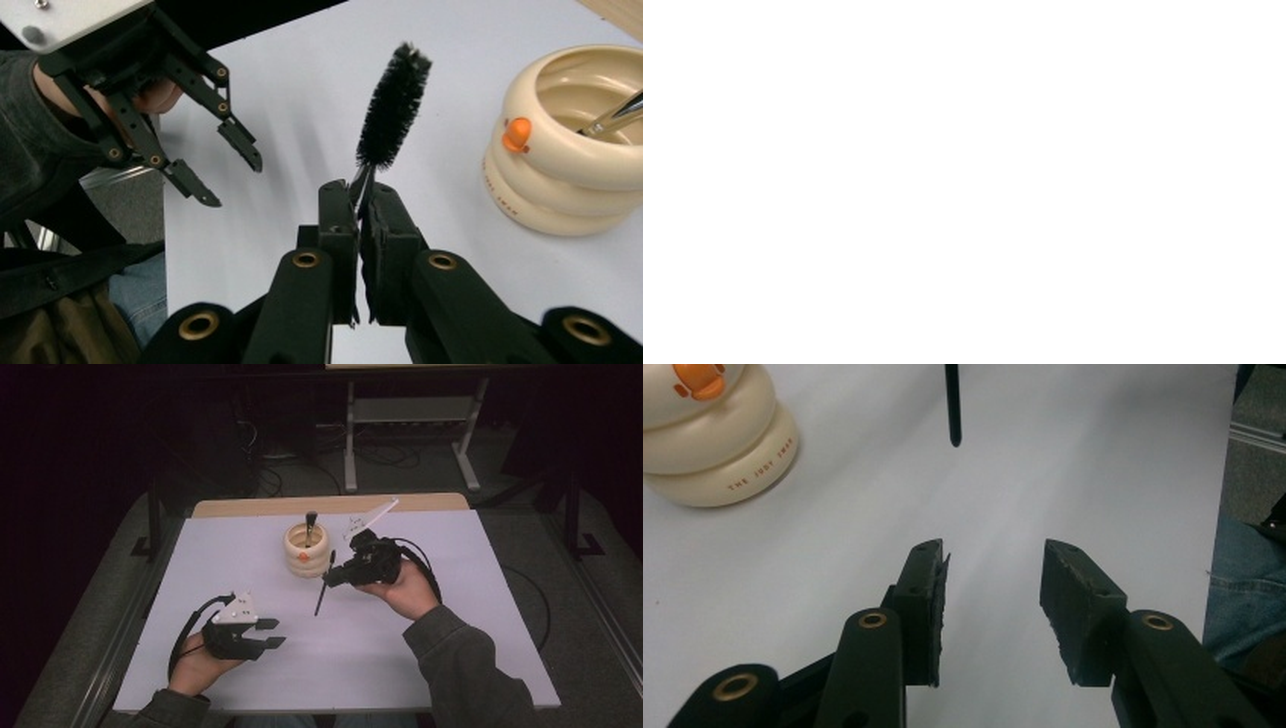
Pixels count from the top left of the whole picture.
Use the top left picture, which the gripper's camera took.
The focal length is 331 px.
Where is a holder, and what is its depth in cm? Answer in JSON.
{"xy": [560, 174], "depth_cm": 18.8}
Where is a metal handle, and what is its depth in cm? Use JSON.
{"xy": [614, 117], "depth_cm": 20.0}
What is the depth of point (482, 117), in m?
0.316
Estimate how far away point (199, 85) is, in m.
0.210
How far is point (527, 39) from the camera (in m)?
0.359
